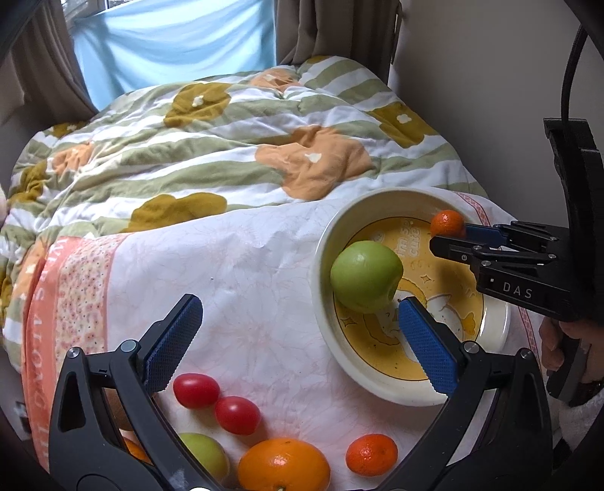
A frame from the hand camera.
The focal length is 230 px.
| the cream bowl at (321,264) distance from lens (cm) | 17.0 |
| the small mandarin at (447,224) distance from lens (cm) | 17.2 |
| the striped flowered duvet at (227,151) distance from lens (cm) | 53.7 |
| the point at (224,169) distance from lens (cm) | 50.3 |
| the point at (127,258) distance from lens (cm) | 19.9 |
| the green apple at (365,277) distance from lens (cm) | 14.6 |
